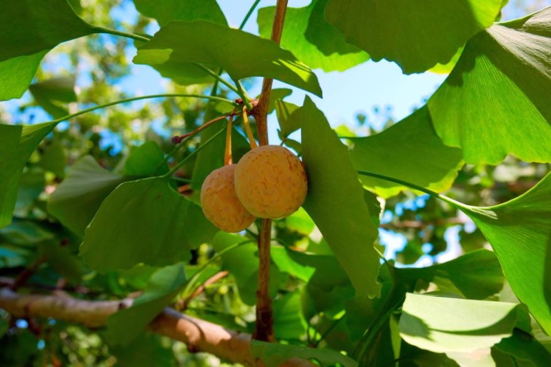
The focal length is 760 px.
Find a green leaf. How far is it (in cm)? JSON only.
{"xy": [339, 201], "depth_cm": 24.0}
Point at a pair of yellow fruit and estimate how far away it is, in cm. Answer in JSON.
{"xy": [255, 188], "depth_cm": 24.6}
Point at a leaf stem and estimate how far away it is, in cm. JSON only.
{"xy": [140, 98], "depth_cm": 28.9}
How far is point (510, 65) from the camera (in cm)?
26.5
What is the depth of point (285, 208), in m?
0.25
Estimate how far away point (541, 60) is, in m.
0.26
